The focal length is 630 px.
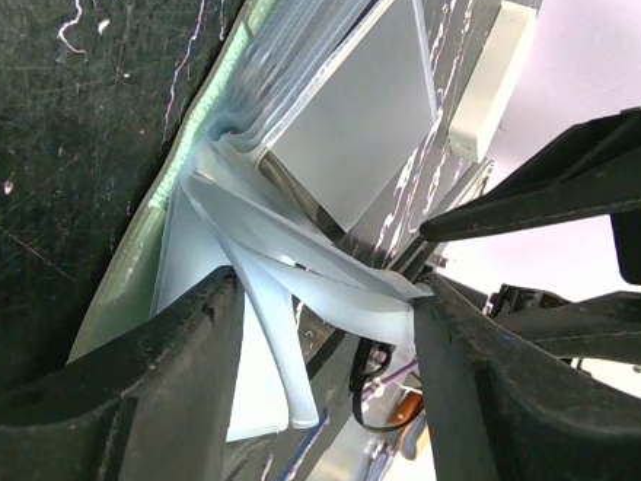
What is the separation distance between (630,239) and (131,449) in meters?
0.19

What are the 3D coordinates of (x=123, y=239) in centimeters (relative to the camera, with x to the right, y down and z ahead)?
(-4.0, 0.0, 13.0)

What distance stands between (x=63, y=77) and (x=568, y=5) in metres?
0.66

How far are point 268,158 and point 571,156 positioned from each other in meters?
0.12

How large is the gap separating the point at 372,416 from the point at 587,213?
0.51 metres

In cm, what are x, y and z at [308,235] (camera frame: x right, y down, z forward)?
(-0.3, -0.1, 14.4)

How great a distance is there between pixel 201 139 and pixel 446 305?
0.06 meters

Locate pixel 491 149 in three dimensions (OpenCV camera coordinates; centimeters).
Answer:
(20.5, -11.0, 74.6)

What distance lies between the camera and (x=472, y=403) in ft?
0.28

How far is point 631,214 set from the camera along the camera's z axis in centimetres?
20.7

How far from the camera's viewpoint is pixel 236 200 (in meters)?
0.13

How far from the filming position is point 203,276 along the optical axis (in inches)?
5.77

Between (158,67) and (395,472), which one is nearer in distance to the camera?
(158,67)

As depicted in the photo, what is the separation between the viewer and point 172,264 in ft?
0.46

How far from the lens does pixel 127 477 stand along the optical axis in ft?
0.22

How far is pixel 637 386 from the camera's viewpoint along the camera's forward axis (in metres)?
0.45

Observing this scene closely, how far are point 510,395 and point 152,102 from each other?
84 mm

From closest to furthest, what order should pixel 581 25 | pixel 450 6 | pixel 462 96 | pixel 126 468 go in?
pixel 126 468 < pixel 450 6 < pixel 462 96 < pixel 581 25

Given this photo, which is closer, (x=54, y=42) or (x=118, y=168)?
(x=54, y=42)

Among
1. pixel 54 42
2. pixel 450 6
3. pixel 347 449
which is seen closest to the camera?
pixel 54 42

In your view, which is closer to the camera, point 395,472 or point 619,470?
point 619,470

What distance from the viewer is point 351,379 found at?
0.47m

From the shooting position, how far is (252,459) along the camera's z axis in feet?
1.04
